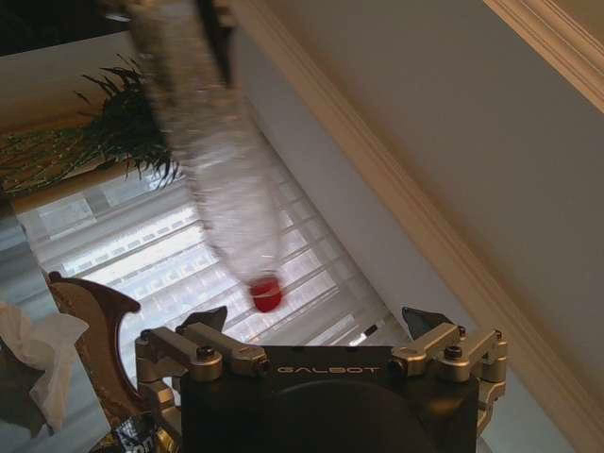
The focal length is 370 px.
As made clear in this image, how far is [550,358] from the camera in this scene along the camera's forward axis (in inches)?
63.66

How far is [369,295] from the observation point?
2.555 metres

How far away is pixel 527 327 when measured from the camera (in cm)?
165.4

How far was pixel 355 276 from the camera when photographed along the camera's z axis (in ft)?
8.496

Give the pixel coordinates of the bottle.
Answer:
(212, 159)

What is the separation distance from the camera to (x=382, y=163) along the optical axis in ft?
6.330
